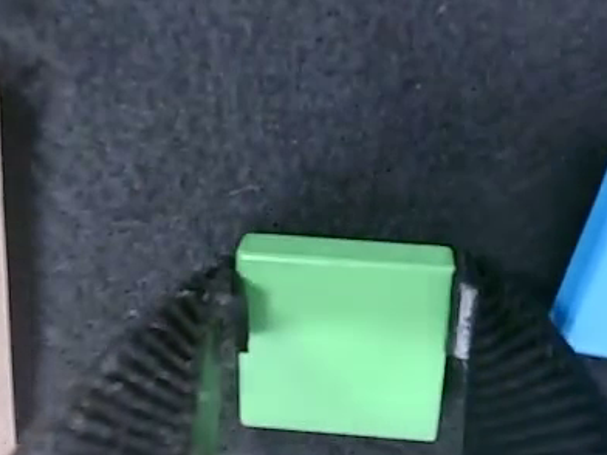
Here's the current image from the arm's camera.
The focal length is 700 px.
Q: Is the spot at pixel (325, 85) less than 220 mm away from where the picture was taken?
(A) No
(B) Yes
A: B
Q: Depth to the spot at pixel (392, 215), please.
(A) 28 mm
(B) 117 mm
(C) 57 mm
A: B
Q: From the camera's point of view, is the green square at (346, 345) or the spot at pixel (579, 432) farther away?
(A) the green square at (346, 345)
(B) the spot at pixel (579, 432)
A: A
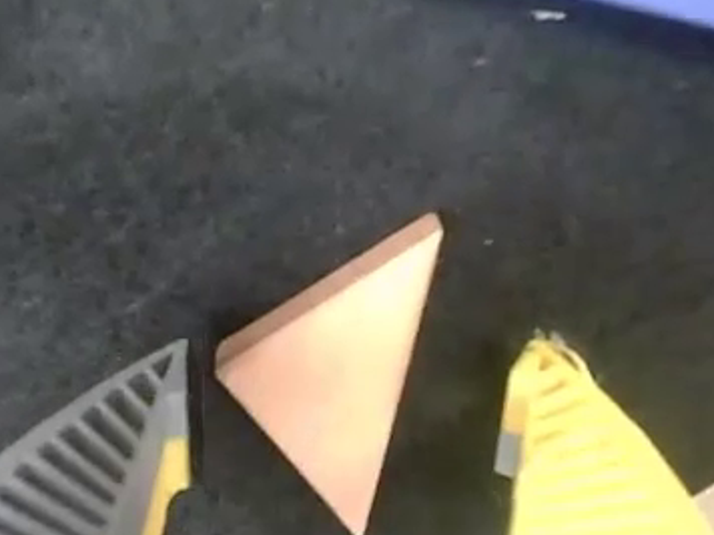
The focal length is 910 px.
Q: Is the spot at pixel (540, 75) less than 80 mm away from where the picture was taken?
(A) No
(B) Yes
A: A
Q: Depth to the small tan triangle at (339, 373), please.
(A) 47 mm
(B) 123 mm
(C) 199 mm
(D) 76 mm
A: B
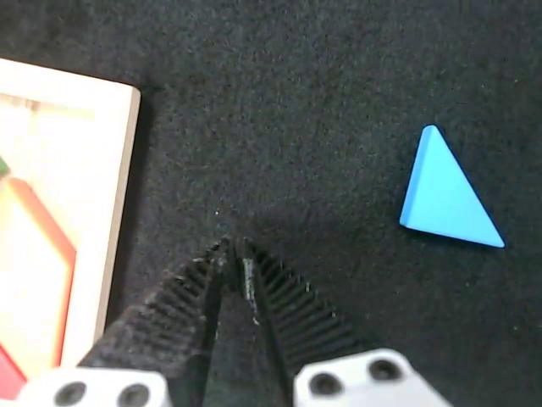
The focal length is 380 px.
Q: Is the light blue triangle at (444, 196) less than 200 mm away from where the picture was taken?
(A) No
(B) Yes
A: B
Q: Depth to the spot at pixel (22, 226), please.
(A) 304 mm
(B) 126 mm
(C) 196 mm
A: B
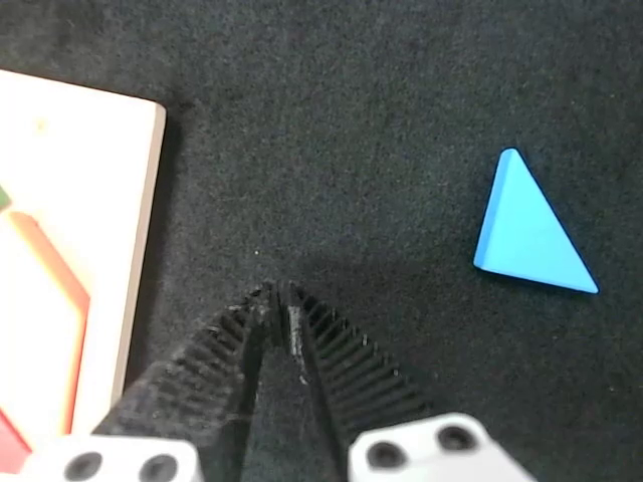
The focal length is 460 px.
Q: Is the blue triangle at (522, 236) less than 51 mm away from where the picture was taken?
(A) Yes
(B) No
A: B
Q: Depth to the spot at pixel (478, 464), please.
(A) 72 mm
(B) 47 mm
A: A
